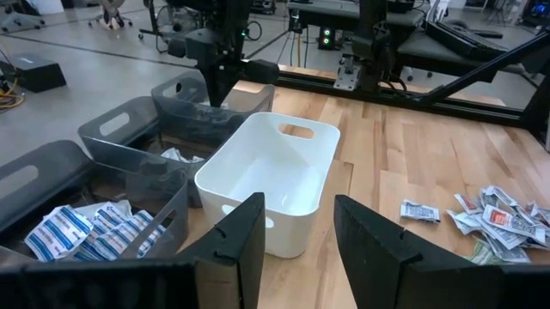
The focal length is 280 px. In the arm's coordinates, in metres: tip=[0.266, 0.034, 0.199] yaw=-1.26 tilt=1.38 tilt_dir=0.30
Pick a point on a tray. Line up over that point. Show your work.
Tray: pixel (275, 167)
Going straight down, the gripper lands: below the image
Error right in the image ≈ 0.001 m
Error up in the image ≈ 0.293 m
Image right, in the arm's axes = (cos(yaw), sin(yaw)) = (cos(-1.26), sin(-1.26)) = (0.306, -0.952)
Image up, in the arm's axes = (-sin(yaw), cos(yaw)) = (0.952, 0.306)
Move = error right · image right + error up · image up = 0.001 · (0.306, -0.952) + 0.293 · (0.952, 0.306) = (0.279, 0.089) m
New position = tip + move = (0.266, 0.034) + (0.279, 0.089) = (0.545, 0.123) m
Length of the move = √(0.279² + 0.089²) = 0.293 m
Lined up before moving (within 0.02 m)? 0.293 ≥ 0.02, so no
